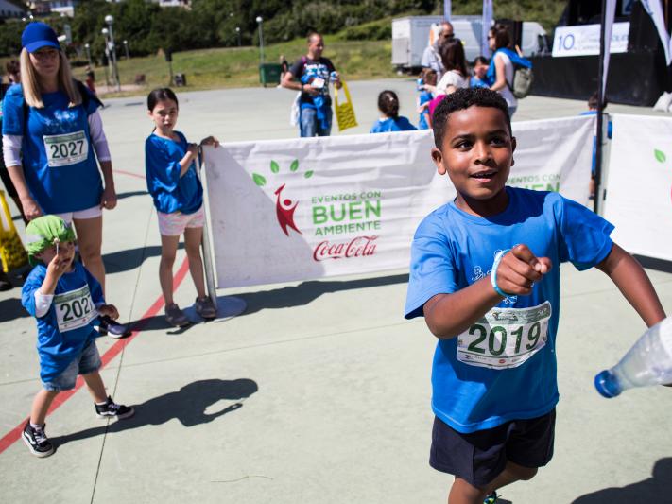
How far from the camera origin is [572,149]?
5.44 m

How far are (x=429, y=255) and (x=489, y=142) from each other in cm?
39

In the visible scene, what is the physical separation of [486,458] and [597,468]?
3.93ft

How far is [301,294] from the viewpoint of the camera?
5.20m

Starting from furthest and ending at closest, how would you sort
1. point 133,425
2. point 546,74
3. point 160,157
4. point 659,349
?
point 546,74, point 160,157, point 133,425, point 659,349

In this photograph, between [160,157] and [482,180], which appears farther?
[160,157]

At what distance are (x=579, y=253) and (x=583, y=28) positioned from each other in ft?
66.7

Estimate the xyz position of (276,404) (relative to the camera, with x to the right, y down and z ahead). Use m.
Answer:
(-0.36, 0.91, 3.53)

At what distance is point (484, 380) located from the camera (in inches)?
76.6

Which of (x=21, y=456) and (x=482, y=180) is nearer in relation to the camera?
(x=482, y=180)

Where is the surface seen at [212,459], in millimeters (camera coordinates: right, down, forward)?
(-644, 1078, 3081)

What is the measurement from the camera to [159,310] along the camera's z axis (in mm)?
5009

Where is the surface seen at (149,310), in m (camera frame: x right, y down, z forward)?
(-1.57, 0.50, 5.01)

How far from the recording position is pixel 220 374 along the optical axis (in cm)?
391

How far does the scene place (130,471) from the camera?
303 centimetres

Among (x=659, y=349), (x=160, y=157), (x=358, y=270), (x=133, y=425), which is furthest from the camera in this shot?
(x=358, y=270)

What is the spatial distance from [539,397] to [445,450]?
37cm

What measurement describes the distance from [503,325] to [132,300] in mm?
4112

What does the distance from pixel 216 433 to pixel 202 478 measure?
37 centimetres

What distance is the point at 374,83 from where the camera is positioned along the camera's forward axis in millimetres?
30764

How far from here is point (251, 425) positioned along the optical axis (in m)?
3.34

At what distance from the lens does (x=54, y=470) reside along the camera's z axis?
3.08m

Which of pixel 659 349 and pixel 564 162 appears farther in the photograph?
pixel 564 162
